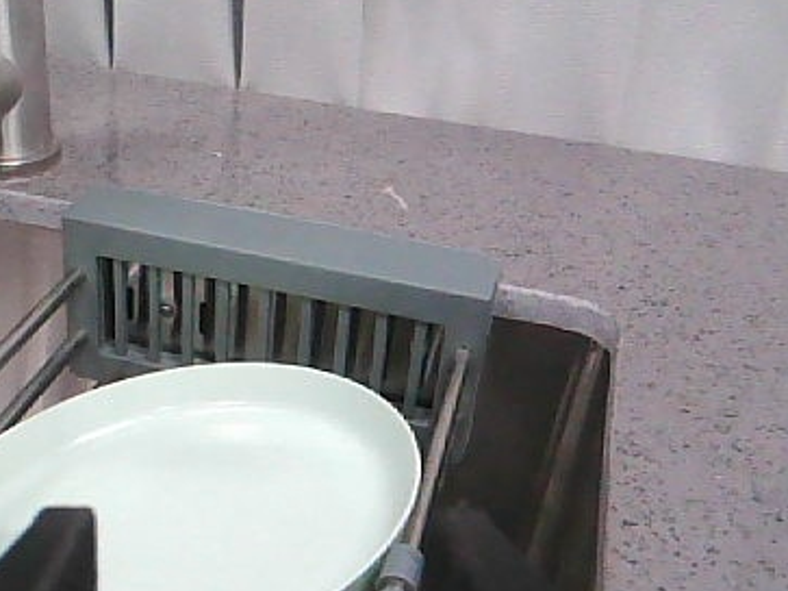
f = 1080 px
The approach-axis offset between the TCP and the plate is 9.9 inches.
